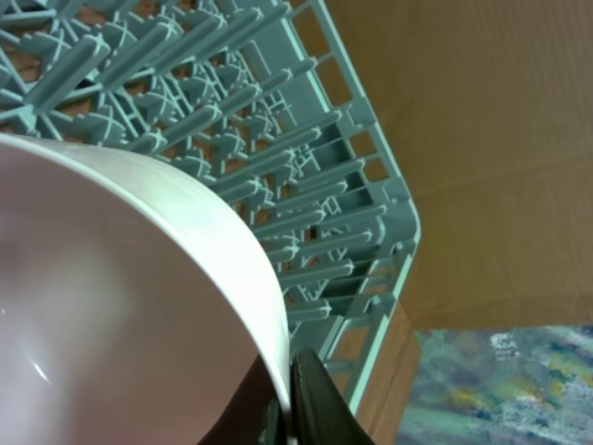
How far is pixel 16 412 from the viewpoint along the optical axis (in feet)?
0.417

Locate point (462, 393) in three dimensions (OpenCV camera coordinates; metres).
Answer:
(0.259, 0.267, 0.629)

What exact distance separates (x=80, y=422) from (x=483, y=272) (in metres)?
0.479

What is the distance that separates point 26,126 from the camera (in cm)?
21.4

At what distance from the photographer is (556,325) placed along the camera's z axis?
0.509 meters

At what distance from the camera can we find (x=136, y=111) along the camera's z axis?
0.294 m

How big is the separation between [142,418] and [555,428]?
655 millimetres

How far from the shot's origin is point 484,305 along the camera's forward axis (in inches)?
20.62

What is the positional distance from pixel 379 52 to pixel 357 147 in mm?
107

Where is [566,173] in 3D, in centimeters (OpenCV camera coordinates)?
(27.5, -5.0, 41.1)

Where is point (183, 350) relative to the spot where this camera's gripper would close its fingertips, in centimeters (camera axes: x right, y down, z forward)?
(-3.6, 1.0, 4.2)

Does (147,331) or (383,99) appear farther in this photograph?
(383,99)

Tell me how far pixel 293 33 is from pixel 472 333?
46.0 centimetres

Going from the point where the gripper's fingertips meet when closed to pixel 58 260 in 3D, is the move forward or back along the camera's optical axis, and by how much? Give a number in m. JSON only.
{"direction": "forward", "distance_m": 0.036}

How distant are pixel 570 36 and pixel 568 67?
0.026 m

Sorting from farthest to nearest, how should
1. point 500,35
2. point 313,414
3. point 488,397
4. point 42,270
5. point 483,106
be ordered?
point 488,397, point 483,106, point 500,35, point 42,270, point 313,414

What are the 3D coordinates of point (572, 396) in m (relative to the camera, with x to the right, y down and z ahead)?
(0.373, 0.235, 0.546)

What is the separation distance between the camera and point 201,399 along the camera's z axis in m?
0.133

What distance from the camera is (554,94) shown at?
15.04 inches

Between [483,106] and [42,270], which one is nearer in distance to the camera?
[42,270]

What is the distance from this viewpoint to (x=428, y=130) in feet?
1.469

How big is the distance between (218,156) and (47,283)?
229 millimetres

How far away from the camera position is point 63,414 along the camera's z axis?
0.439 feet

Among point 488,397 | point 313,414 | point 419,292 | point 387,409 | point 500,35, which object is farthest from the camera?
point 488,397

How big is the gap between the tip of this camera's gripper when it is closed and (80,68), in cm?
17.3

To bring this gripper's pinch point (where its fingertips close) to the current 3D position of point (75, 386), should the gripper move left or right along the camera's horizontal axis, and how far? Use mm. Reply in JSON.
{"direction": "left", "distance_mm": 74}

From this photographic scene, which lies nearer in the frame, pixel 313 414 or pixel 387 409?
pixel 313 414
